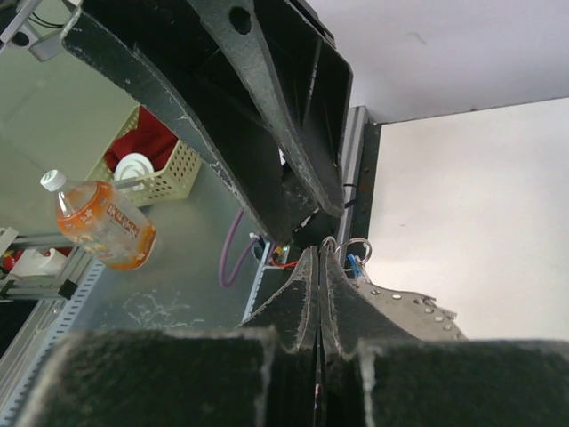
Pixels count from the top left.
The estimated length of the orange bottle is 19.6 centimeters.
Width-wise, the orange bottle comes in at 10.0 centimeters.
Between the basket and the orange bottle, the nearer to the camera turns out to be the orange bottle.
